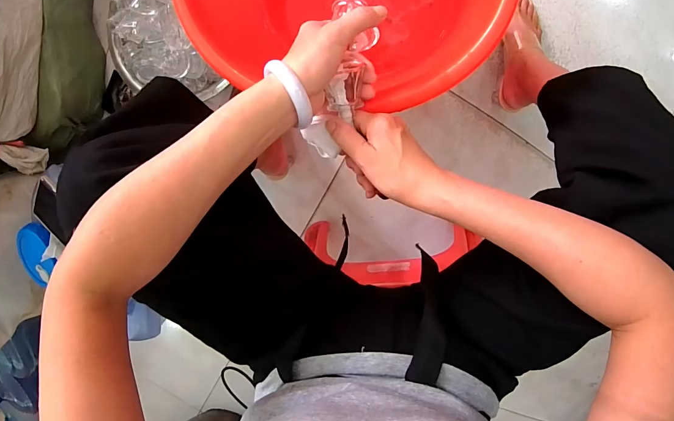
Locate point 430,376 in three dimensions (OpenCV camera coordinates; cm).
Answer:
(8.8, 15.5, 31.9)

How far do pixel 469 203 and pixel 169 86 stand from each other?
0.387m

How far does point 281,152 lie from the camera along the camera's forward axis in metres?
0.628

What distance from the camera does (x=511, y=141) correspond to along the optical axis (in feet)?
2.115

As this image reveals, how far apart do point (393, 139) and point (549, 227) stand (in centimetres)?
14.2

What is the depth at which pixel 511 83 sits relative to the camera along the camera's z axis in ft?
1.736

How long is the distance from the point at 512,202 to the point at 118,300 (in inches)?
11.76

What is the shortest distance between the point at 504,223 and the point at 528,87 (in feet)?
1.105

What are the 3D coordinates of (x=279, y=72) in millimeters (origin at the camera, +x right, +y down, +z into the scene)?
(-42, -103, 266)

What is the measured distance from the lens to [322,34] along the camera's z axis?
271 mm

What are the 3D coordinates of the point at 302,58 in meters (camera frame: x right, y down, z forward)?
(-0.026, -0.115, 0.269)

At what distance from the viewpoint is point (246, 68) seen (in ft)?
1.207

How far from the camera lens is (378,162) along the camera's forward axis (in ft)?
0.977

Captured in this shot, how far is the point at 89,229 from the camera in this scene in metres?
0.220

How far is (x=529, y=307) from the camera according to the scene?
1.119ft

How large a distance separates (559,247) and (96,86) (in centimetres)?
83.3

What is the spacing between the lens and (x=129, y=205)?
0.745 feet

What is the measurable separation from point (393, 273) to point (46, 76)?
0.732m
